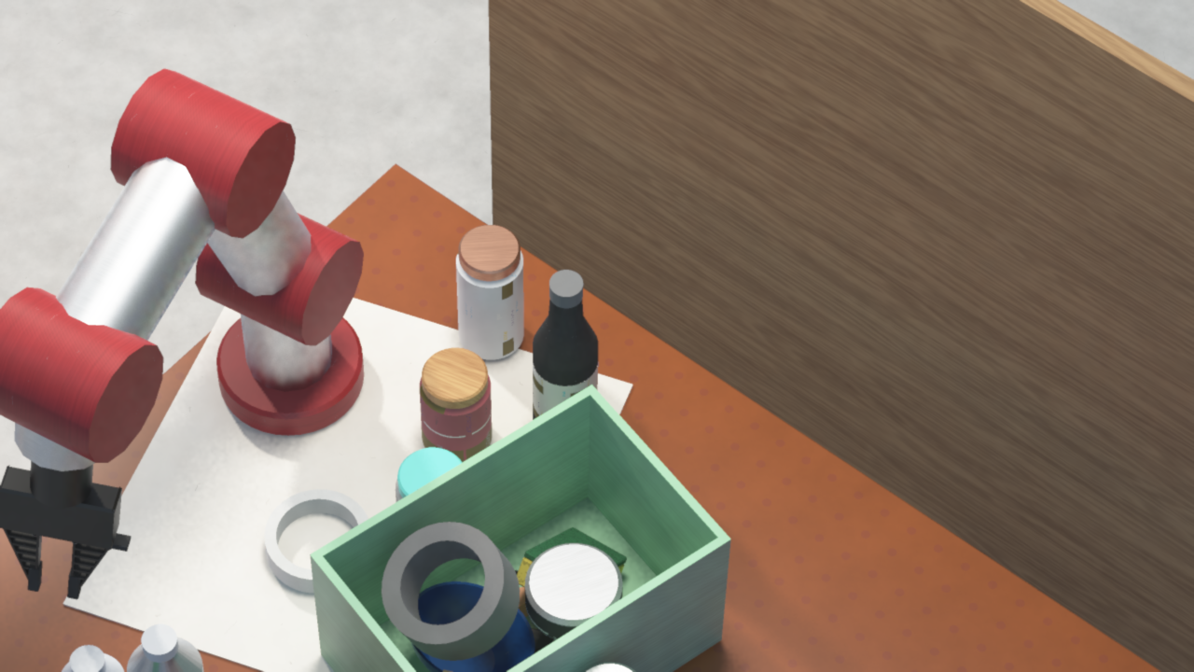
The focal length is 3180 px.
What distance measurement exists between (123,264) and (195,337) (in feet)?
4.583

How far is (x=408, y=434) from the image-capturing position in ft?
9.809

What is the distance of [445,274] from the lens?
3.103 meters

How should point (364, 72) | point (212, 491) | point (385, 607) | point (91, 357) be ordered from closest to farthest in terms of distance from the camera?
point (91, 357) < point (385, 607) < point (212, 491) < point (364, 72)

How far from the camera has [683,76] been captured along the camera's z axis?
9.963ft

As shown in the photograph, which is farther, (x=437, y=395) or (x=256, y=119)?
(x=437, y=395)

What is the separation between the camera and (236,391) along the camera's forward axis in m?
2.973

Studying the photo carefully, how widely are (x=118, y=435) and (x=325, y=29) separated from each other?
176.0 centimetres

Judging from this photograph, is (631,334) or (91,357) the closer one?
(91,357)

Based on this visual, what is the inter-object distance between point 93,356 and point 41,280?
1.519 metres

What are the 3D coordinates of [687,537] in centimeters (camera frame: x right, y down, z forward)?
(7.9, 17.6, 278.8)

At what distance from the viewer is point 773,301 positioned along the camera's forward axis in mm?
3194

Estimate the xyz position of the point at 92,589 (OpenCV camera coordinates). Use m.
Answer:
(-0.458, 0.230, 2.885)

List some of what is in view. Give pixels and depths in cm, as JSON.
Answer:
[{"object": "can", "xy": [570, 587], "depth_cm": 275.4}, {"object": "jar", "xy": [490, 291], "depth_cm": 294.6}]

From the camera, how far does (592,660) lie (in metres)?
2.720

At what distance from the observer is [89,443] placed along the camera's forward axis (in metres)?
2.502

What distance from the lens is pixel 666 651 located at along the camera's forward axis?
2.806 metres

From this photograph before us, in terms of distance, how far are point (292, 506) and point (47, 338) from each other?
18.08 inches
